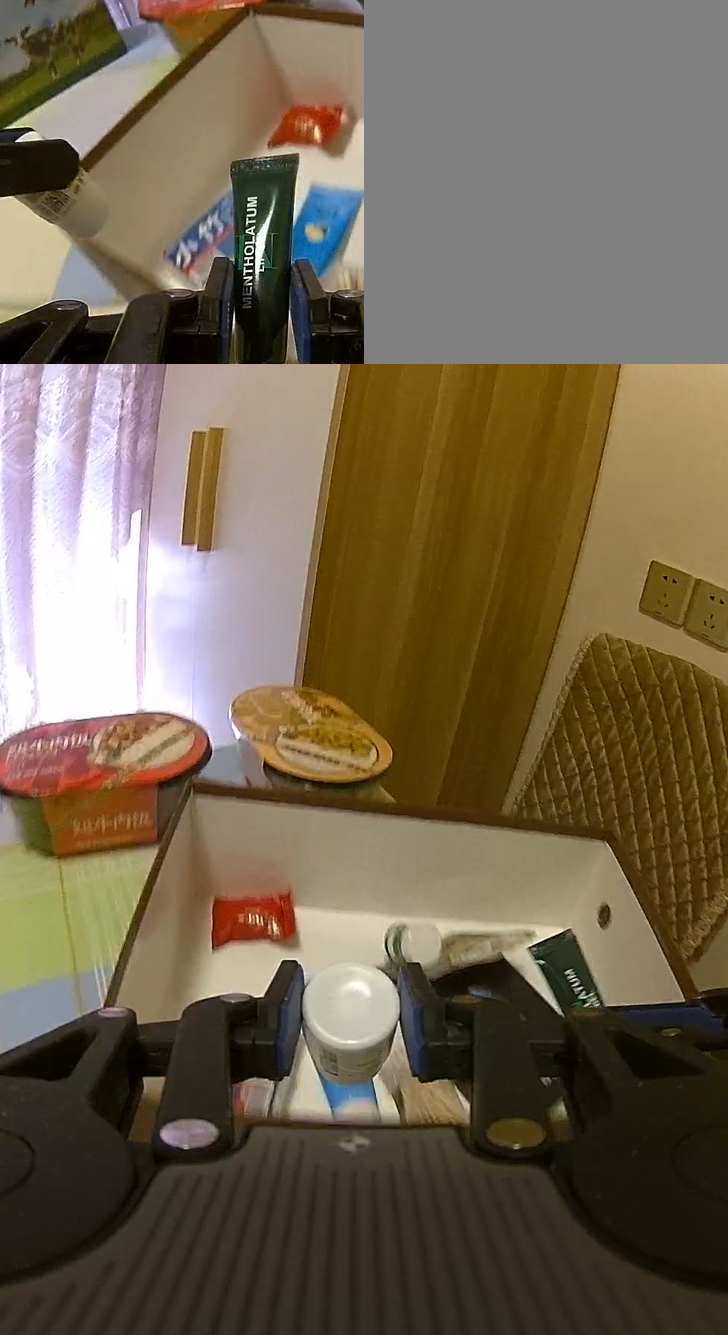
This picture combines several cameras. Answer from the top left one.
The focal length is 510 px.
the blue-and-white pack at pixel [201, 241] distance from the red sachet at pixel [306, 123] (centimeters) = 14.0
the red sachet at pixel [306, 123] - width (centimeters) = 3.8
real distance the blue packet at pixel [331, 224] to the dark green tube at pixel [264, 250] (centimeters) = 24.7
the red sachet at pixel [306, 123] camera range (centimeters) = 43.8
